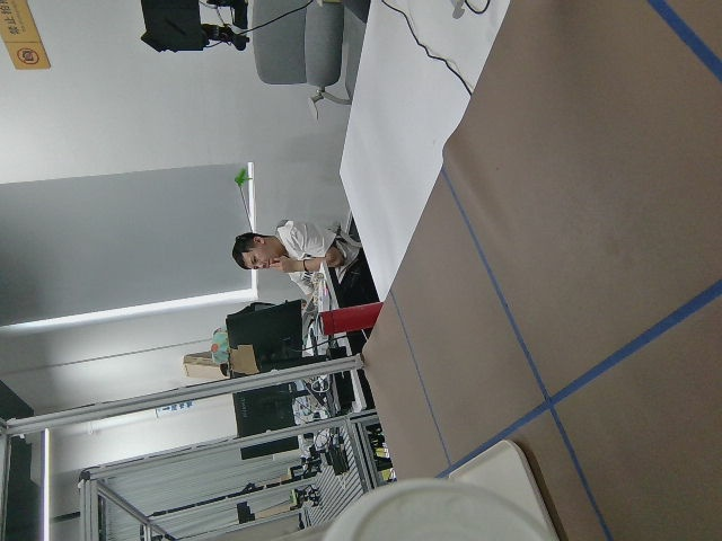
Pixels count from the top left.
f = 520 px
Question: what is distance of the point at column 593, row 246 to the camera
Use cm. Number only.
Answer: 54.0

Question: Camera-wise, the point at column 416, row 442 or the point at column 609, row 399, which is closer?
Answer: point at column 609, row 399

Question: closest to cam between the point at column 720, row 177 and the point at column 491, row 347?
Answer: point at column 720, row 177

